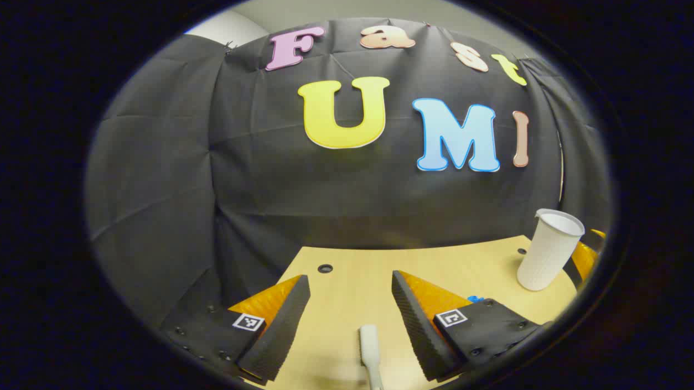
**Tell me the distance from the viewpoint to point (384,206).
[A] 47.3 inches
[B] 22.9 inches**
B

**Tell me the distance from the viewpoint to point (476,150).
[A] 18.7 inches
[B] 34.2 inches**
A

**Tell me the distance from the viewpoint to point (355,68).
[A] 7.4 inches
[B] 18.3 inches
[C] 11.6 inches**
B

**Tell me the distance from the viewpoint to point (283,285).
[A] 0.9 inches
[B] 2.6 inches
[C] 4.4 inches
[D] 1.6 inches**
C

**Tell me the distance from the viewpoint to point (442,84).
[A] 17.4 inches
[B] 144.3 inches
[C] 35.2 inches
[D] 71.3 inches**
A

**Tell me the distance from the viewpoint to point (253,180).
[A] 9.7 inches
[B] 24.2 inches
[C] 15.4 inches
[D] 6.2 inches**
B

